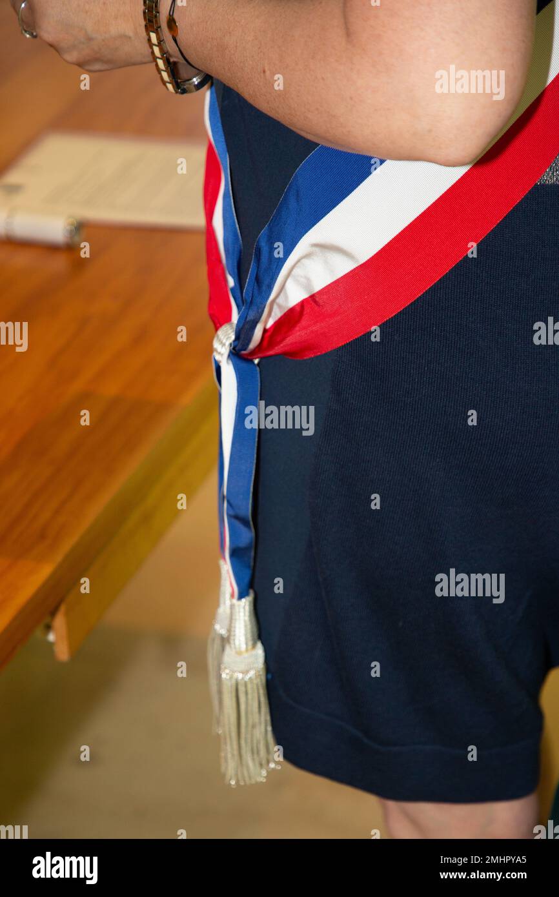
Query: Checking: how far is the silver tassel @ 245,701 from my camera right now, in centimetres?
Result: About 105.6 cm from the camera.
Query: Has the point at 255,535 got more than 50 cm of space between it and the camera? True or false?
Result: True.
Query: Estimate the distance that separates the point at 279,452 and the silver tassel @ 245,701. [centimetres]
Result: Looks like 17.7 cm.
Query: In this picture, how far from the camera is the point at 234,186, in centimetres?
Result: 96.2 cm, roughly.
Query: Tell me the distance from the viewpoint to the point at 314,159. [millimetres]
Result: It's 891 mm away.
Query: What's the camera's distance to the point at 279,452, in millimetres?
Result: Approximately 989 mm.
